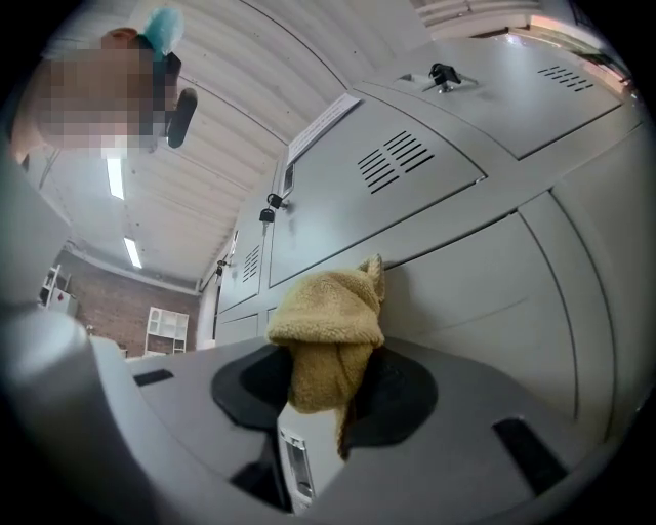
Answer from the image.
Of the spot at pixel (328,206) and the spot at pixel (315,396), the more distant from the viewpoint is the spot at pixel (328,206).
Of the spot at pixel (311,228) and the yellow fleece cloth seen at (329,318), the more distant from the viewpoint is the spot at pixel (311,228).
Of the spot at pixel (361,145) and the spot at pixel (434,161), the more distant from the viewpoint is the spot at pixel (361,145).
